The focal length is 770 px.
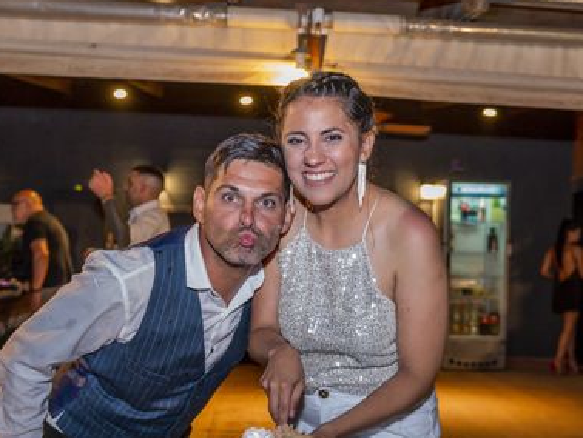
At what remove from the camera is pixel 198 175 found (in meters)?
11.3

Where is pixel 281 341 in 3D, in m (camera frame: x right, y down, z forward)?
(-0.03, 0.36, 2.20)

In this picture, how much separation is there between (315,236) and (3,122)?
1014 cm

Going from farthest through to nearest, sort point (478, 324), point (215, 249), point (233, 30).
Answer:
point (478, 324) → point (233, 30) → point (215, 249)

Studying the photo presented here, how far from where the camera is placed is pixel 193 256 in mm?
2122

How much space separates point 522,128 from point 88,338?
10.3 meters

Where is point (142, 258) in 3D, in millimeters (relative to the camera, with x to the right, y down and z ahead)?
(-405, 109, 2102)

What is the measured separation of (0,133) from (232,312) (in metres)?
10.2

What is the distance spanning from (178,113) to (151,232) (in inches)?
219

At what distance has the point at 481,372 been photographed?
395 inches

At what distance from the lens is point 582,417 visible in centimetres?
707

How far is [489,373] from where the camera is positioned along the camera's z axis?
32.5ft

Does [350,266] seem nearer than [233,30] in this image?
Yes

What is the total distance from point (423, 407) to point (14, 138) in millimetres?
10254

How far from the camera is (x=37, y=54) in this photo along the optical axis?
297 centimetres

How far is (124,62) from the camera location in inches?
118

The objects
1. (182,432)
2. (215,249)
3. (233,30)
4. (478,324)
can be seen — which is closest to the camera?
(215,249)

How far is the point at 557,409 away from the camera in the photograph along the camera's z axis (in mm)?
7424

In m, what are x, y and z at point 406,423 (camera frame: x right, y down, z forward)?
(0.36, 0.64, 2.36)

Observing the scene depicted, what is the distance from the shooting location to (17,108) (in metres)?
11.5

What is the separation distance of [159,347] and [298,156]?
643 millimetres

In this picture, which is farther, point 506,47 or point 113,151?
point 113,151
